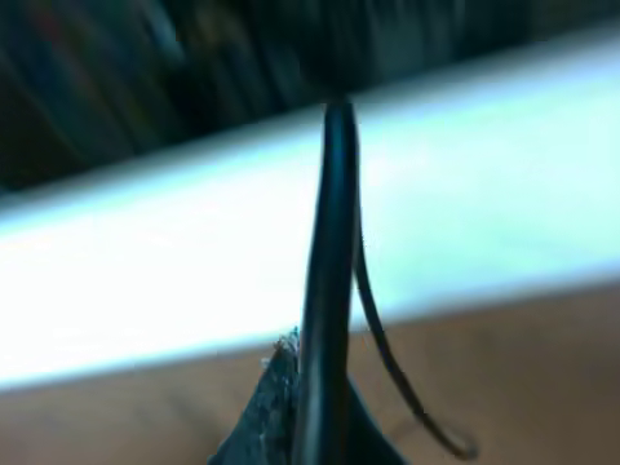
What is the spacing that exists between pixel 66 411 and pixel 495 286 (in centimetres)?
83.0

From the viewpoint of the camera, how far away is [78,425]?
0.764 metres

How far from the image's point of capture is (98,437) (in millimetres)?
735

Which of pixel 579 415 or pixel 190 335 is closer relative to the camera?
pixel 579 415

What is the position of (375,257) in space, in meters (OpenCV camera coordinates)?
(0.101, 0.039, 0.661)

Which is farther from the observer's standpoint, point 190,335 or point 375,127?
point 190,335

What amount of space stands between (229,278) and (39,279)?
1.062ft

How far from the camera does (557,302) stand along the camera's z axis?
0.697 m

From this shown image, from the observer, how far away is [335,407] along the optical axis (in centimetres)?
6.5

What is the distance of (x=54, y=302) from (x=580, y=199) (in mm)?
857

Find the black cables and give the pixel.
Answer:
(330, 258)

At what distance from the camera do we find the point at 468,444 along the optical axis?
22.82 inches

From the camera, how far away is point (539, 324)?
677mm

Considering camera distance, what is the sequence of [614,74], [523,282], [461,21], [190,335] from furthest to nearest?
[190,335] → [523,282] → [461,21] → [614,74]

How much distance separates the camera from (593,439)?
54.7 cm

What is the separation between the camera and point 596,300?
26.79 inches

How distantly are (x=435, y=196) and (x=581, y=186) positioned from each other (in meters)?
0.196

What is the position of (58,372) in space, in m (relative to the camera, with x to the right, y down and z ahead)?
(-0.537, 0.299, 0.872)
